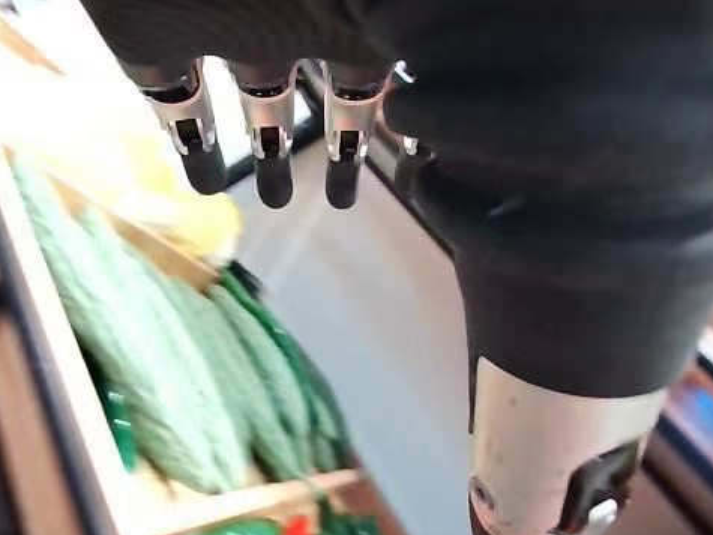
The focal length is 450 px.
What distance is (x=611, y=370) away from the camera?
0.07 metres

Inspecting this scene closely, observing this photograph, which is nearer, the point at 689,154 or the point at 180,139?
the point at 689,154

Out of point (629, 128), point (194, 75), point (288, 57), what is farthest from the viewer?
point (194, 75)

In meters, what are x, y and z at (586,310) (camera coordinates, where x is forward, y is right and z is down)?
(0.070, 0.034, 0.007)

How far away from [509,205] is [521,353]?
27mm

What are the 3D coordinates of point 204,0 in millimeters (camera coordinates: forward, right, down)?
(77, -25, -43)

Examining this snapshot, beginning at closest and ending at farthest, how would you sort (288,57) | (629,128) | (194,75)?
(629,128) < (288,57) < (194,75)

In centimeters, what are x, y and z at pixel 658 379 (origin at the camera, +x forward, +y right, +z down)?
(7.6, 4.9, 1.8)

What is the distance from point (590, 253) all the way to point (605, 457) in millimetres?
44

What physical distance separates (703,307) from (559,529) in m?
0.06

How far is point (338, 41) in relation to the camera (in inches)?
3.27

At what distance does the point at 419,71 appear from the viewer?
0.07m

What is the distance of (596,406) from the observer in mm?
78

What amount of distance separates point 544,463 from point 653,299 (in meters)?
0.04

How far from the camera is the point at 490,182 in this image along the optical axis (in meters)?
0.07

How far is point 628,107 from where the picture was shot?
0.173ft

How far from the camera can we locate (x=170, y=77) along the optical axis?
0.367ft

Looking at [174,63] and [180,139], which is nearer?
[174,63]

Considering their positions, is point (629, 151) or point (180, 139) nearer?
point (629, 151)

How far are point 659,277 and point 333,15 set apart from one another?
0.190ft

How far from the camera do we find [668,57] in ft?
0.17

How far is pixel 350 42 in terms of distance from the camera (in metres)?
0.08
